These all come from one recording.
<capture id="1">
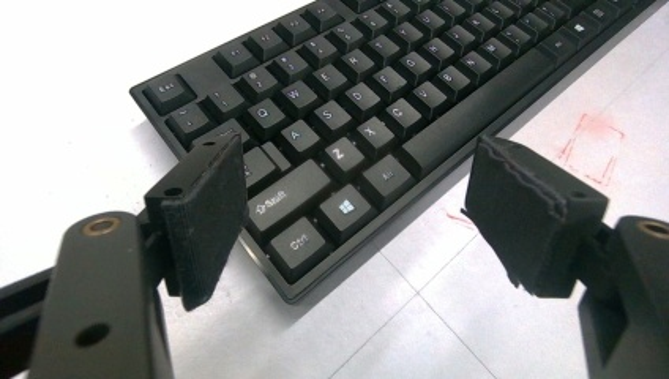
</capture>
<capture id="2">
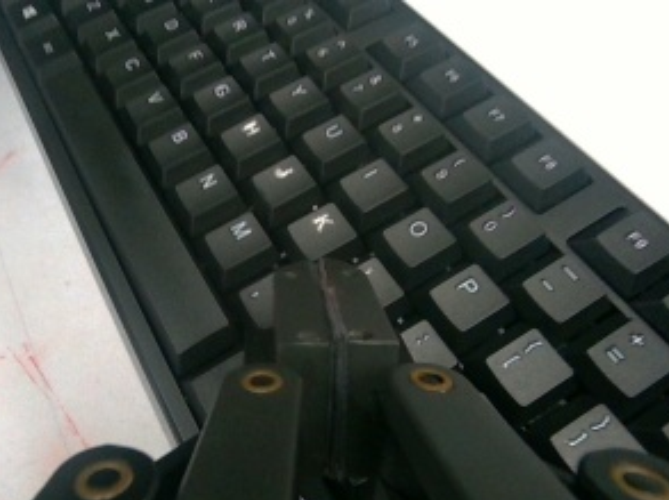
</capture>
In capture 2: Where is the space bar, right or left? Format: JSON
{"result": "left"}

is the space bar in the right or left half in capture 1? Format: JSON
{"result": "right"}

